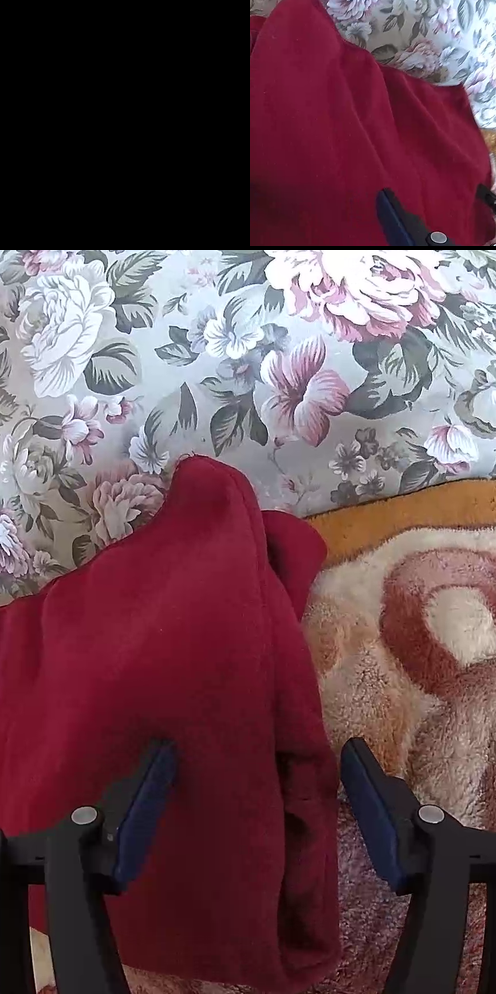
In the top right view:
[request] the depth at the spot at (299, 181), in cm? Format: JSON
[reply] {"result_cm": 12.7}
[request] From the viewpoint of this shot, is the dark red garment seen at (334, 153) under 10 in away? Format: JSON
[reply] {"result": true}
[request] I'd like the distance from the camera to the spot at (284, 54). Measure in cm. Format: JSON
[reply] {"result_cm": 14.2}
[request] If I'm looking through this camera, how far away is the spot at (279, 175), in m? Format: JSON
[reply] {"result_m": 0.121}
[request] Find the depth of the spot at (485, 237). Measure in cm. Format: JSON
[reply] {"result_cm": 27.9}
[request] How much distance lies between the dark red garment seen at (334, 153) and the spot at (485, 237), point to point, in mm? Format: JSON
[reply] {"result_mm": 273}
